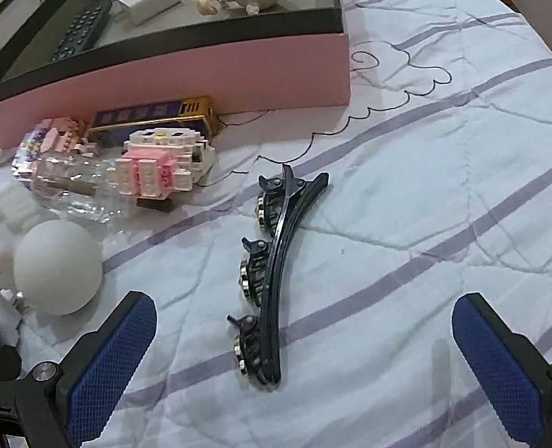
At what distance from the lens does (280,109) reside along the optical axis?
192 millimetres

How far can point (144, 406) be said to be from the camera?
12.6 centimetres

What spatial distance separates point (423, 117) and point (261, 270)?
0.12 metres

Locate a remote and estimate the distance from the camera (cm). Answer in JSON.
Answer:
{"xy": [84, 29], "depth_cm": 25.8}

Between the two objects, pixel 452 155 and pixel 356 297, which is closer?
pixel 356 297

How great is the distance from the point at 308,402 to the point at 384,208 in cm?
8.7

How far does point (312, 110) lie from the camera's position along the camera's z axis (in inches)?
7.40

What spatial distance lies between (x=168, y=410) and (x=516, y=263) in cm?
15.6

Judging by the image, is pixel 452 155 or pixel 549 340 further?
pixel 452 155

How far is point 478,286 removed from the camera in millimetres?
127

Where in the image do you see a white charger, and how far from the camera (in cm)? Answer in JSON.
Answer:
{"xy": [151, 0], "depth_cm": 25.9}

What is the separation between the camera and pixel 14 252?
5.24 inches

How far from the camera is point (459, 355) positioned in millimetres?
116

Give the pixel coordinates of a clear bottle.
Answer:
(77, 180)

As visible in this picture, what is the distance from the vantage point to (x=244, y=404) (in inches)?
4.79

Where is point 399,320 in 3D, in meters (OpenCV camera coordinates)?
(0.047, 0.038, 0.127)

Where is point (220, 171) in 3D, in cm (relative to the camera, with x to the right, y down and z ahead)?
(-2.8, -2.6, 17.8)

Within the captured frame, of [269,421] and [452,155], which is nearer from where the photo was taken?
[269,421]

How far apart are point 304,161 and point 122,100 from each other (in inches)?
4.53

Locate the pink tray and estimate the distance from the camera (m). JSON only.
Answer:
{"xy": [193, 71], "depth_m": 0.171}

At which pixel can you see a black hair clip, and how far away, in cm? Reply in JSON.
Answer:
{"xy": [277, 261], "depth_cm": 13.8}

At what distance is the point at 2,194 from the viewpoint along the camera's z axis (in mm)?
133
